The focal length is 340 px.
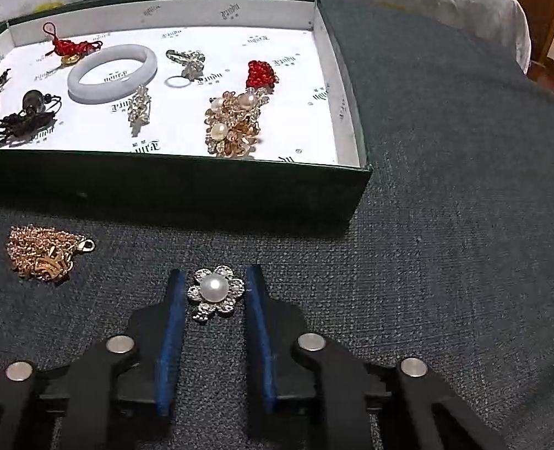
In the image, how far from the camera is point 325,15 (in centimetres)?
22.1

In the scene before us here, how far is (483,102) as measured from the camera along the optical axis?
0.753ft

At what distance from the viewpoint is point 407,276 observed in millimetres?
139

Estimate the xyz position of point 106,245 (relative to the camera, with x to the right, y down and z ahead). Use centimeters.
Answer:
(-7.4, 1.0, 13.4)

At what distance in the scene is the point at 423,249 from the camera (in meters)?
0.148

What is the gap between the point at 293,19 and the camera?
0.256 m

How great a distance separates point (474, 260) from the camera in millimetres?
146

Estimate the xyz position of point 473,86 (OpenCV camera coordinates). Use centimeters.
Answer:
(18.0, -11.4, 24.4)

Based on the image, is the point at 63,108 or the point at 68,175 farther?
the point at 63,108

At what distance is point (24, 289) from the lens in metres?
0.116

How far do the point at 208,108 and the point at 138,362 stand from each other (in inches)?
6.15

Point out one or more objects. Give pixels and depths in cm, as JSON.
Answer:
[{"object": "pearl flower brooch", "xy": [215, 289], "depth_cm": 12.2}]

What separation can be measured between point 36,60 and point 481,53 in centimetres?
49.6

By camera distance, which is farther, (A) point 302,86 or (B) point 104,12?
(B) point 104,12

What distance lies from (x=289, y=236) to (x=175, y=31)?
224mm

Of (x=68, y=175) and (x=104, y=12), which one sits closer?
(x=68, y=175)

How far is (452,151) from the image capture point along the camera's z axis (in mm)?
189

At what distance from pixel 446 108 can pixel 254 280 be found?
0.197m
